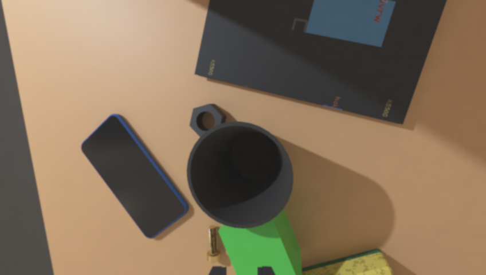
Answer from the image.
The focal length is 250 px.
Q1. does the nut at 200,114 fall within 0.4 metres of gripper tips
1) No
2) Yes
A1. 2

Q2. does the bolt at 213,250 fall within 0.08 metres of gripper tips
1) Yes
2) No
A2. 2

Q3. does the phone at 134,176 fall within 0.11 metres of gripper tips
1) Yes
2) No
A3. 2

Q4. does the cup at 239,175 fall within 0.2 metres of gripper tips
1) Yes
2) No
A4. 1

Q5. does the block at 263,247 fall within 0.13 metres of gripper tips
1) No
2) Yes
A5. 2

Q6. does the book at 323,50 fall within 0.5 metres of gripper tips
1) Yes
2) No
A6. 1

